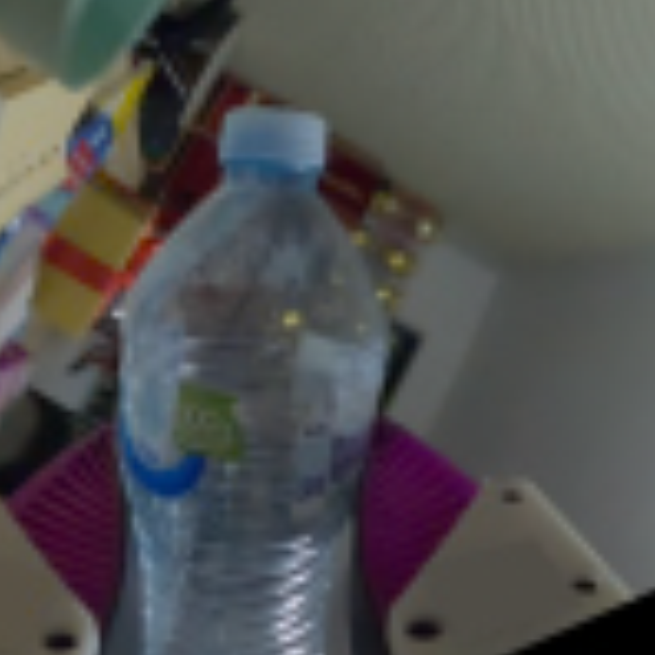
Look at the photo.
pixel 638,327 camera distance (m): 2.54
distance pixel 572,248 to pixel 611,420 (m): 1.12
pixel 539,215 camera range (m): 2.95
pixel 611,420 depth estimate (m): 2.46
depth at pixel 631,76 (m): 1.67
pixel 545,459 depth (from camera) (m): 2.76
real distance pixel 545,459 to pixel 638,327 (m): 0.79
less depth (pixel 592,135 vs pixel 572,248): pixel 592,135
